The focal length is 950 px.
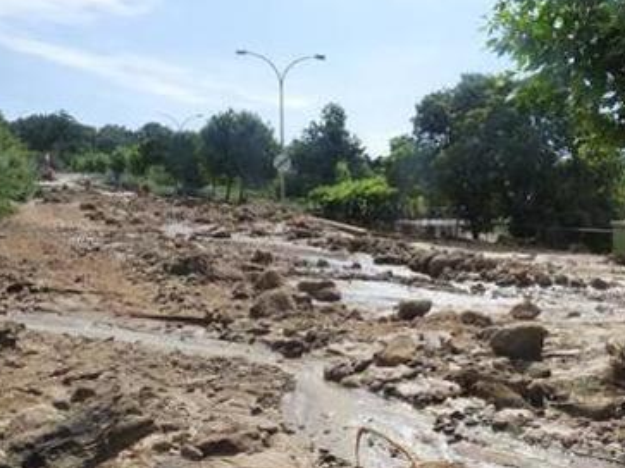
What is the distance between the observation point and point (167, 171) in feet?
221

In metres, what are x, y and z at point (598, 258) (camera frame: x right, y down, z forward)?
(7.50, 0.65, 24.54)

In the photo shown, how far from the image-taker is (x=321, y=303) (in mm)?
15651

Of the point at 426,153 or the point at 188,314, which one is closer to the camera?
the point at 188,314

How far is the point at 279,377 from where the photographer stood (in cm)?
1047

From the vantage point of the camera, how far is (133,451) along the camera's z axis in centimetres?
707

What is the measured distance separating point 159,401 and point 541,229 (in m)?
25.7

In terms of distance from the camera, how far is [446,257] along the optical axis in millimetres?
21400

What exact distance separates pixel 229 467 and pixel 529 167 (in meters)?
27.3

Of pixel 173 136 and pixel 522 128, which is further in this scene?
pixel 173 136

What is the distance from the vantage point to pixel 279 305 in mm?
14321

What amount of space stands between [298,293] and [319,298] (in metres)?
0.41

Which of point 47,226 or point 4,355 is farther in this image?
point 47,226

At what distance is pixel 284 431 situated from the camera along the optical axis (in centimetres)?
846

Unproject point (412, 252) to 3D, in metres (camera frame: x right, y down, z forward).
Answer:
(2.55, 0.46, 24.30)

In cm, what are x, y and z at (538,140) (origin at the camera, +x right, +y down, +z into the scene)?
(786, -328, 3284)

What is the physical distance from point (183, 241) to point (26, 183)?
831 inches

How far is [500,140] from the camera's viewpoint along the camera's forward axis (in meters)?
33.4

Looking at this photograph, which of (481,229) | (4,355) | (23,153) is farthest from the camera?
(23,153)

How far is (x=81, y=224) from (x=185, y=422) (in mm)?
23278

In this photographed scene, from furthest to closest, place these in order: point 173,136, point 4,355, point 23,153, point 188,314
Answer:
point 173,136 > point 23,153 > point 188,314 > point 4,355

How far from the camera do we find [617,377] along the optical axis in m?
9.48

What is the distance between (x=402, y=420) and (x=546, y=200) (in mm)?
25436
